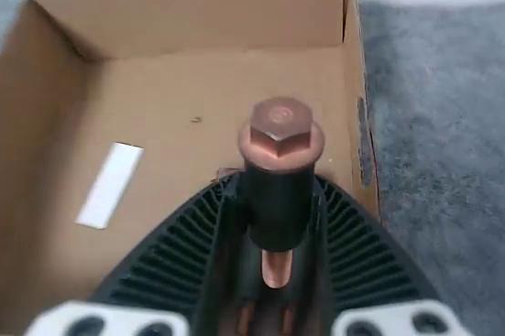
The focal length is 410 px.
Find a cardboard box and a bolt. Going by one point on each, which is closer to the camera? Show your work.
Cardboard box: pixel (159, 65), depth ≈ 29.1 cm
Bolt: pixel (280, 123), depth ≈ 10.0 cm
Comparison: 10.0 < 29.1
Closer: bolt
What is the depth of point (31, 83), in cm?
24.1
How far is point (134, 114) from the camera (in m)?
0.271
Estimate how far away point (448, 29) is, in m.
0.296
